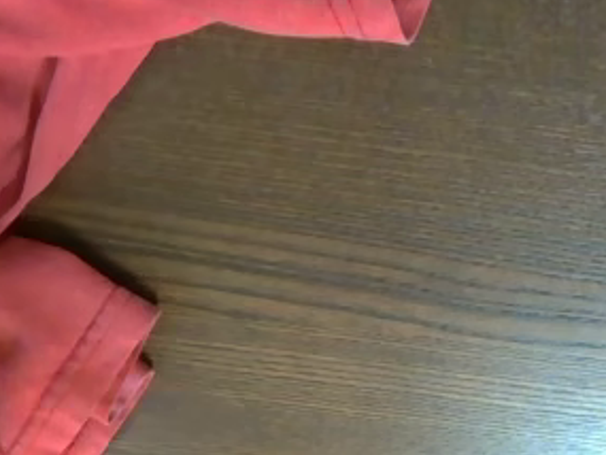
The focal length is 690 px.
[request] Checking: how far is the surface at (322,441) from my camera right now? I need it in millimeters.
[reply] 282 millimeters
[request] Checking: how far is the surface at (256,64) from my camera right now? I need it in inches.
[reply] 10.3 inches
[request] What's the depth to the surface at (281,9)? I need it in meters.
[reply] 0.243 meters
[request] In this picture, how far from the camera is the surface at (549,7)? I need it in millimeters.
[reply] 244 millimeters
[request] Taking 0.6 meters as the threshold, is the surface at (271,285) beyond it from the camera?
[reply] no
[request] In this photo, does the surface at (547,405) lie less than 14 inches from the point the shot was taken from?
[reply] yes
